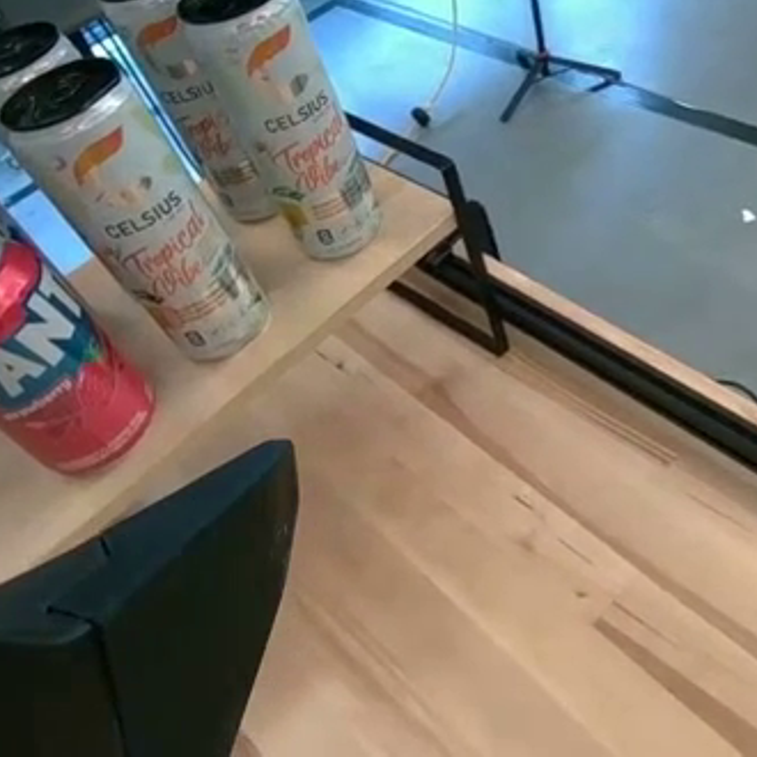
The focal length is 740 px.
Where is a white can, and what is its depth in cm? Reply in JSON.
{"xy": [90, 145], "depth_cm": 31.0}
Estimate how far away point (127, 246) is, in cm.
35.0
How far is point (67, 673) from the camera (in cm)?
5.5
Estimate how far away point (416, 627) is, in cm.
44.9
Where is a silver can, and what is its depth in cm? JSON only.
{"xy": [28, 49], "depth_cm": 35.8}
